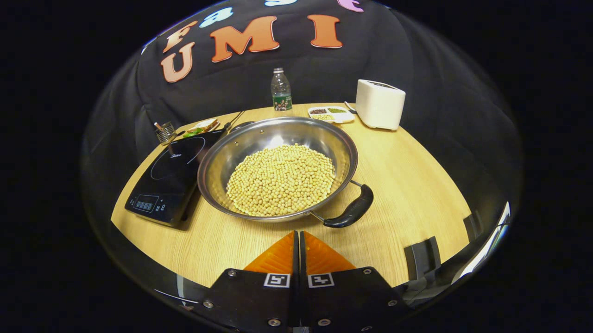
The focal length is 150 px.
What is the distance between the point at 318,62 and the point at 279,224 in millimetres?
779

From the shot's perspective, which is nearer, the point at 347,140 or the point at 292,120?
the point at 347,140

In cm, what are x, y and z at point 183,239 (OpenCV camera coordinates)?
(-18.7, 12.9, 16.3)

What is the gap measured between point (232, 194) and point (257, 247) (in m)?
0.108

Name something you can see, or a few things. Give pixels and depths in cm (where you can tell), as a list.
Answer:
- divided dish (331, 114): 47.0 cm
- small glass holder (165, 133)
- water bottle (280, 90)
- pot (278, 169): 26.4 cm
- white toaster (380, 104): 33.2 cm
- sandwich plate (203, 125): 47.6 cm

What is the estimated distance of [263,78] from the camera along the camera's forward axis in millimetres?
600

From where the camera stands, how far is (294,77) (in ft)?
1.993

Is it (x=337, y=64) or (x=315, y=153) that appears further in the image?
(x=337, y=64)

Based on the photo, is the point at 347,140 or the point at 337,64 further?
the point at 337,64

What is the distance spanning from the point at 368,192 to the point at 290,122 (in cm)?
22.8

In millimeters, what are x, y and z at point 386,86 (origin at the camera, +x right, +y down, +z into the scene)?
(281, -302, 336)

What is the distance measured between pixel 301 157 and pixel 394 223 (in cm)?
20.7

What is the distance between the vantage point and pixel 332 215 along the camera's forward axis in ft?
0.651

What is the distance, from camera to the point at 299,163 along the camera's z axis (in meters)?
0.269

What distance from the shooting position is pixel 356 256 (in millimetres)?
144

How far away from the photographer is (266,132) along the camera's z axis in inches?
12.15

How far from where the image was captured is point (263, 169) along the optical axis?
267 millimetres

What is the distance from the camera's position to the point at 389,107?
0.327 meters
